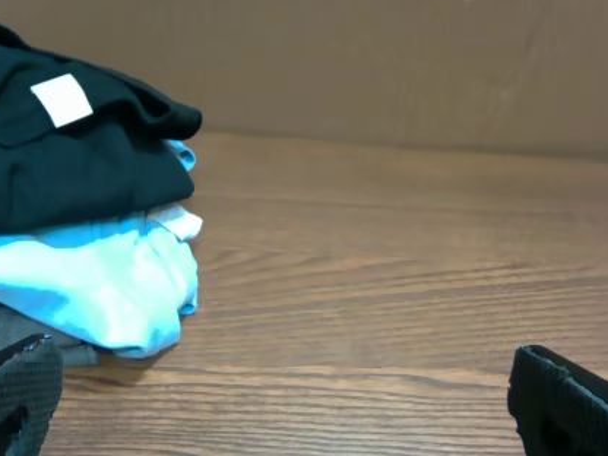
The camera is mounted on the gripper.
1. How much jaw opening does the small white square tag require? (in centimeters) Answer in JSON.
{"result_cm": 2.5}
